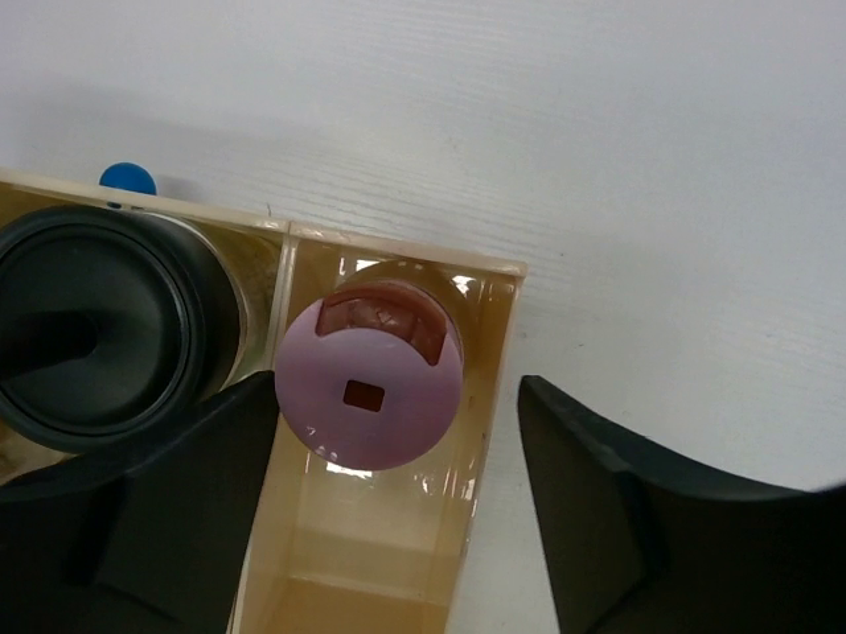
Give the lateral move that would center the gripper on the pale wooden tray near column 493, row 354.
right 0.031 m
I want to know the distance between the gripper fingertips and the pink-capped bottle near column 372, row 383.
0.028 m
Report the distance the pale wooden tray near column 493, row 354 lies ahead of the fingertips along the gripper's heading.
0.020 m
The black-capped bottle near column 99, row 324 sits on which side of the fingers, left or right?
left
